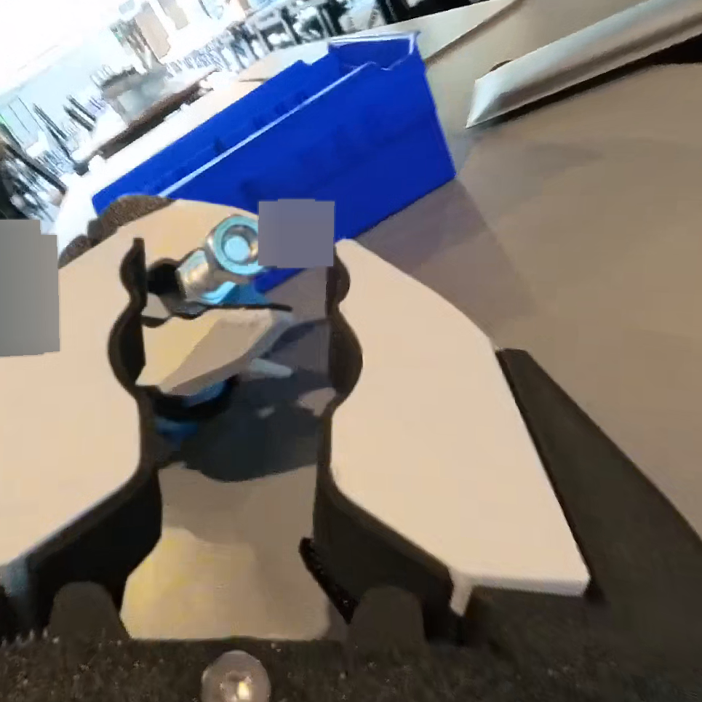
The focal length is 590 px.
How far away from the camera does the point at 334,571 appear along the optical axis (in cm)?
8.0

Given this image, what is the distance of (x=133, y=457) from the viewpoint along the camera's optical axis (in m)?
0.071

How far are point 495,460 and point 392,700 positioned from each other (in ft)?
0.113

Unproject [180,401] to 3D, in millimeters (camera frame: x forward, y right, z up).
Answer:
(222, -69, -19)

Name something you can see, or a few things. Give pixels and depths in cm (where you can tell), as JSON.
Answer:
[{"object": "bolt", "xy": [207, 276]}, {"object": "grey table", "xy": [634, 269], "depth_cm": 27.6}]

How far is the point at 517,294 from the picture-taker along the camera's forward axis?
297 mm

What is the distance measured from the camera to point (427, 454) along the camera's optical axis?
0.080m

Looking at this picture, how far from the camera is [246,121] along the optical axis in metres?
0.538

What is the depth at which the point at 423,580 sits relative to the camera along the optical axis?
69 mm

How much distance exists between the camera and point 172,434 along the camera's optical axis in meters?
0.305

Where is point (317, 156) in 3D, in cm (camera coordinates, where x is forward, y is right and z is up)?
(37.8, -2.6, 13.0)

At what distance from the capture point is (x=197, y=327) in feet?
0.605

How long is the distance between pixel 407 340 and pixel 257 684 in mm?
56
